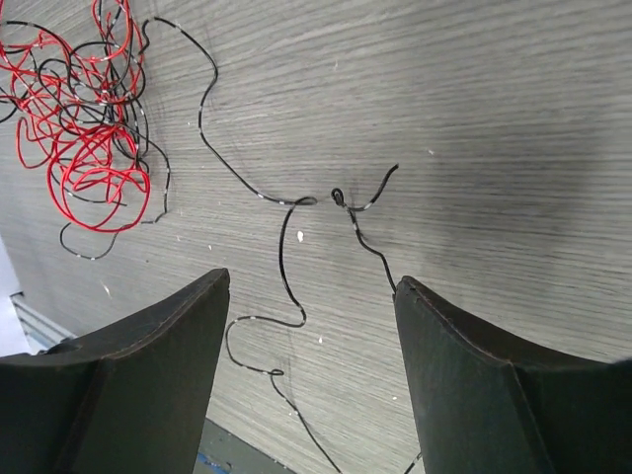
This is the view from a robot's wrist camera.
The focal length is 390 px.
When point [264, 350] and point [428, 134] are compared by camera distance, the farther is point [264, 350].
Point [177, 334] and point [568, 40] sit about 0.136 metres from each other.
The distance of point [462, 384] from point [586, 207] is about 0.078 metres.
